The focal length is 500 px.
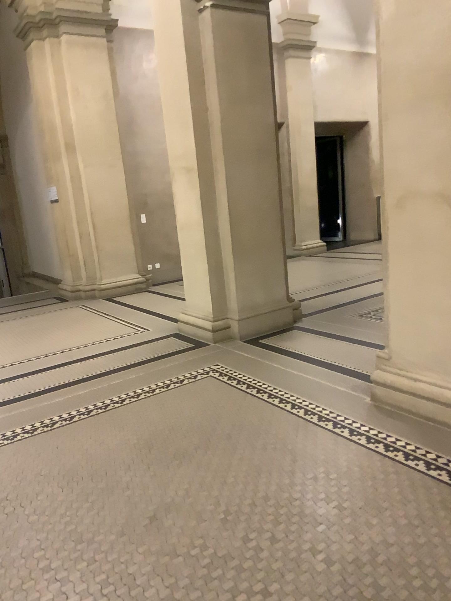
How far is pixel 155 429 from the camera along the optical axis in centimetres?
312

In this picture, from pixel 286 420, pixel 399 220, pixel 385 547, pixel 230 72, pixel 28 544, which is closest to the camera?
pixel 385 547

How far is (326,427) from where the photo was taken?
116 inches

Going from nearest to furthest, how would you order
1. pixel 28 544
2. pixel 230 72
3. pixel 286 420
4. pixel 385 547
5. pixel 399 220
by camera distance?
pixel 385 547 < pixel 28 544 < pixel 399 220 < pixel 286 420 < pixel 230 72

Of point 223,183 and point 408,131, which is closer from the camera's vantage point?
point 408,131

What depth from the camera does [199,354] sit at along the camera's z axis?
453cm

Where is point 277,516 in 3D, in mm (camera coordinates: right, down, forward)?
(231, 976, 2178)

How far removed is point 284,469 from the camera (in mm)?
2541

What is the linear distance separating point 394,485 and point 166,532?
107 cm

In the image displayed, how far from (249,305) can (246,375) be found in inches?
47.1

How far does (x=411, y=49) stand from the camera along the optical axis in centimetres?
265

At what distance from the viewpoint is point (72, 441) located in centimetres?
307

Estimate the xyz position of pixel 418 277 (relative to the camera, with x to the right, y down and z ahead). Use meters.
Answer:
(1.12, -0.10, 2.89)

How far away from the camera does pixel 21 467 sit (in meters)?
2.84

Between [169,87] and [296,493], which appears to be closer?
[296,493]

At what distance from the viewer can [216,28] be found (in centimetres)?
447

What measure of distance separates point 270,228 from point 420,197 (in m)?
2.29

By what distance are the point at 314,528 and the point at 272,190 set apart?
3498 millimetres

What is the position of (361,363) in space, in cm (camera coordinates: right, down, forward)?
(108, 55, 390)

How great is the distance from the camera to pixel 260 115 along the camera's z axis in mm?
4777

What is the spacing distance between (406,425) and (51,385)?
275 cm

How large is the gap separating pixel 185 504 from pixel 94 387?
1852 millimetres

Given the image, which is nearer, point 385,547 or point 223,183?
point 385,547
